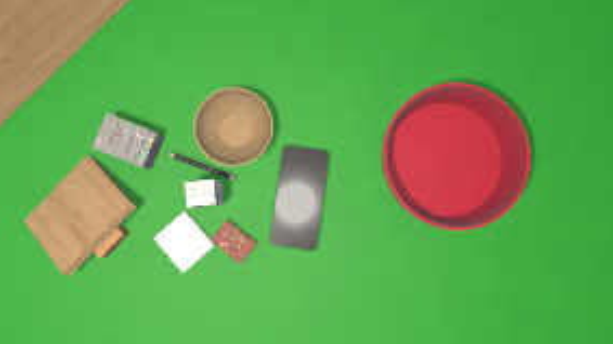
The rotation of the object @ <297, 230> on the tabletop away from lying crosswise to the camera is 82°.
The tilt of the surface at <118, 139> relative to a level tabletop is 0°.
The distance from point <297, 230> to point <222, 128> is 0.20 m.
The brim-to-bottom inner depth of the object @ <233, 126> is 0.06 m.
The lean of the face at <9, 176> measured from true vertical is 90°.
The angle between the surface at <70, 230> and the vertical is 60°.
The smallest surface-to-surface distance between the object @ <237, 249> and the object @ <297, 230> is 0.02 m.
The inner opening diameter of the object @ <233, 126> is 0.11 m.
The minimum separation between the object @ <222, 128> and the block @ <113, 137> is 0.05 m.
